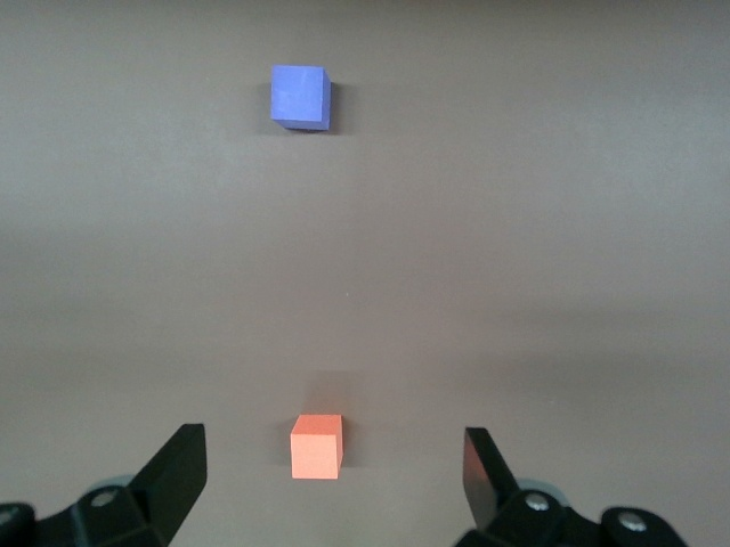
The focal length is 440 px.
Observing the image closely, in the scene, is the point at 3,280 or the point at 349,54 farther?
the point at 3,280

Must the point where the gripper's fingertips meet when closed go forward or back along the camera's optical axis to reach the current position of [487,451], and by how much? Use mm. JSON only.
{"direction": "back", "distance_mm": 35}

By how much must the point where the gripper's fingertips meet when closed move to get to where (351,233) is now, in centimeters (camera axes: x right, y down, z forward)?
(-1.1, -11.6, 42.7)

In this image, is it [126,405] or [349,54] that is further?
[126,405]

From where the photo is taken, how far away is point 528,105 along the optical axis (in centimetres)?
55.5

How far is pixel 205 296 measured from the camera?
61.4 centimetres

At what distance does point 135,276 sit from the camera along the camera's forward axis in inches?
24.20

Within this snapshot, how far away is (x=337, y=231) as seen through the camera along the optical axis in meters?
0.59

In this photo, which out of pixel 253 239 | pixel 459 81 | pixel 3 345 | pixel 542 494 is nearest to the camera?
pixel 542 494

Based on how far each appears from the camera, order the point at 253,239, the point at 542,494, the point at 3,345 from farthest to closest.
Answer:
the point at 3,345 > the point at 253,239 > the point at 542,494

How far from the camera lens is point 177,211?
0.60 m

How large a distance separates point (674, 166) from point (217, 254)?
609 millimetres

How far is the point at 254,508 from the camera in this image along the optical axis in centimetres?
66.0

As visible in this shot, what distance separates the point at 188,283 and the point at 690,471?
75.2cm

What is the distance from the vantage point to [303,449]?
1.891ft

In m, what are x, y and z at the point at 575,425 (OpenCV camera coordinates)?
(0.291, 0.211, 0.615)

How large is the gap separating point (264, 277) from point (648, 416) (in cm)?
56.6

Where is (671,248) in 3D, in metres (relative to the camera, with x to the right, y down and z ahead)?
(0.397, -0.035, 0.572)

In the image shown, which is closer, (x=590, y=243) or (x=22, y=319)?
(x=590, y=243)

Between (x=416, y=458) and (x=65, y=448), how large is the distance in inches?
20.79

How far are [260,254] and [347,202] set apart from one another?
138 mm

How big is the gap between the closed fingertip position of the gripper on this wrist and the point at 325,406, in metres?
0.49

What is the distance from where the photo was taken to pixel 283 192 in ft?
1.93

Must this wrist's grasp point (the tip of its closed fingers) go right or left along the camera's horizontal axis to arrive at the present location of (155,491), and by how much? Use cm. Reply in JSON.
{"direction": "left", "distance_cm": 4.5}

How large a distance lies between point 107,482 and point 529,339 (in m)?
0.66

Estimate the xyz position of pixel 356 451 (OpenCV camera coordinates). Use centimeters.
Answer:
(-1.7, 25.6, 63.7)

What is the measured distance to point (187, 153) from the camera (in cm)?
58.5
